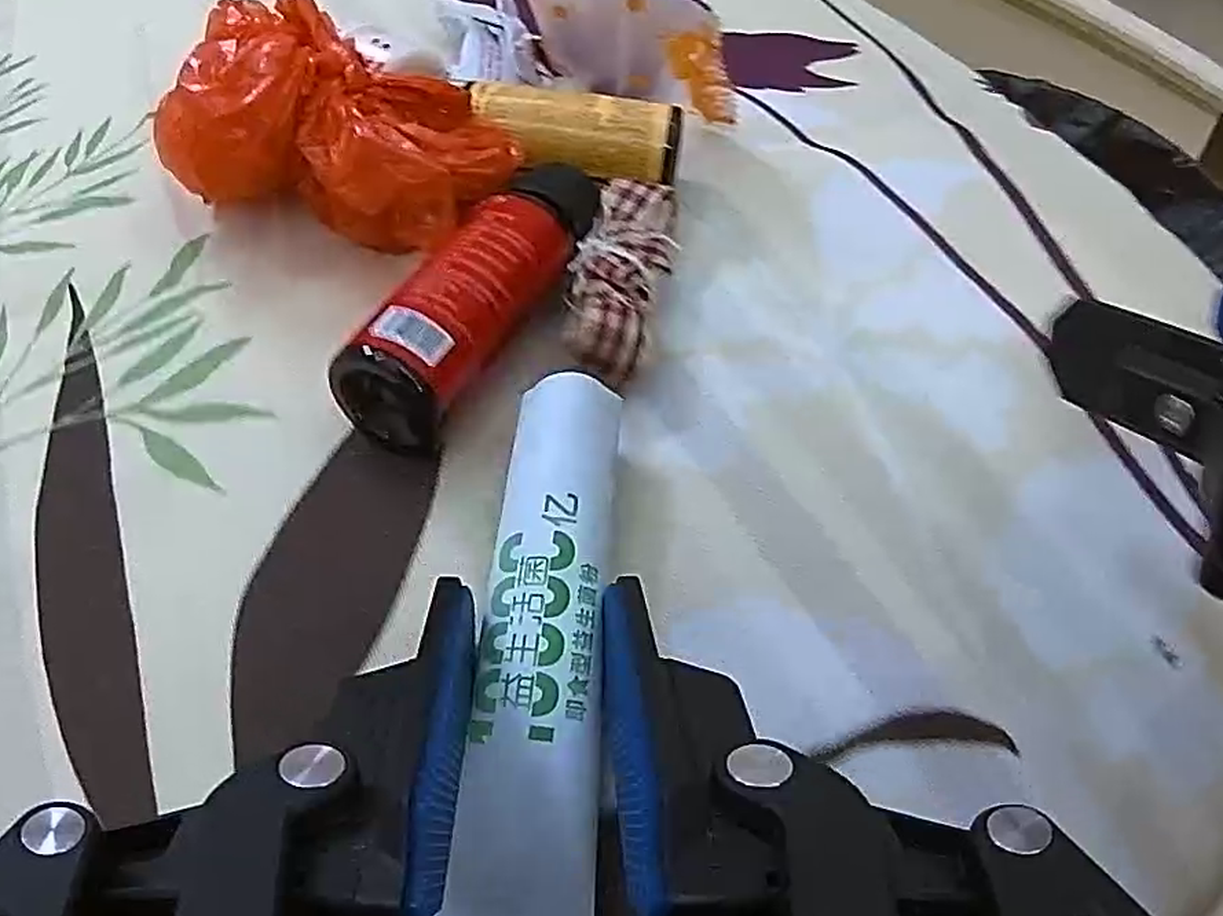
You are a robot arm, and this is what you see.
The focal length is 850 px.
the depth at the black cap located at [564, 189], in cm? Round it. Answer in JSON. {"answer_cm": 17}
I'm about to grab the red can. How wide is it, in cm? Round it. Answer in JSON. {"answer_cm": 2}
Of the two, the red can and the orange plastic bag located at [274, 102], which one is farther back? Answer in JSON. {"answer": "orange plastic bag"}
